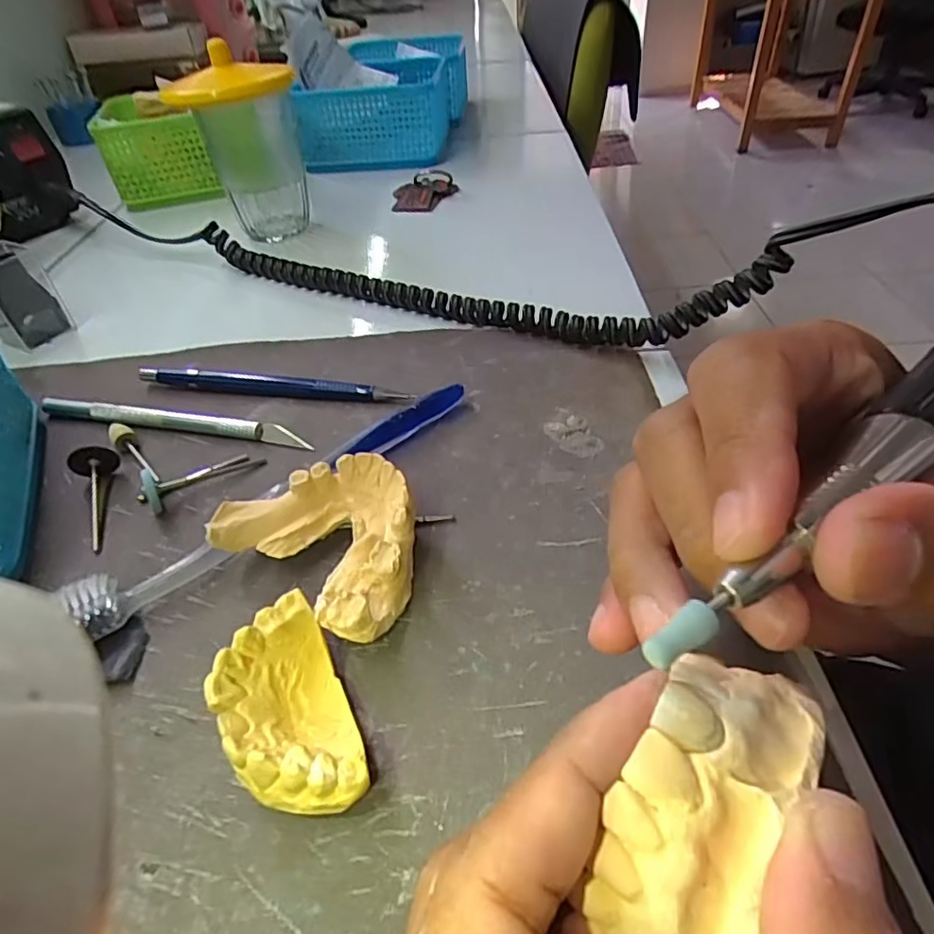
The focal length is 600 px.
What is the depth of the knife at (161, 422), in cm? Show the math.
Edge pixels: (41, 403), (300, 438)
Physical span across the view: about 11.8 cm
Span in the image = sqrt((300 - 41)^2 + (438 - 403)^2) = 261 px
Depth = focal length * physical span / span in the image = 600 * 11.8 / 261 = 27.1 cm
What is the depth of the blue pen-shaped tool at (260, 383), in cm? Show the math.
Edge pixels: (139, 376), (412, 397)
Physical span across the view: about 13.1 cm
Span in the image = sqrt((412 - 139)^2 + (397 - 376)^2) = 274 px
Depth = focal length * physical span / span in the image = 600 * 13.1 / 274 = 28.7 cm
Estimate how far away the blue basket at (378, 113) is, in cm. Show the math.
Edge pixels: (292, 101), (465, 101)
Physical span across the view: about 16.4 cm
Span in the image = 465 - 292 = 173 px
Depth = focal length * physical span / span in the image = 600 * 16.4 / 173 = 56.9 cm
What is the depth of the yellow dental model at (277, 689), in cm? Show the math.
Edge pixels: (260, 610), (337, 814)
Physical span across the view: about 5.8 cm
Span in the image = sqrt((337 - 260)^2 + (814 - 610)^2) = 218 px
Depth = focal length * physical span / span in the image = 600 * 5.8 / 218 = 16.0 cm
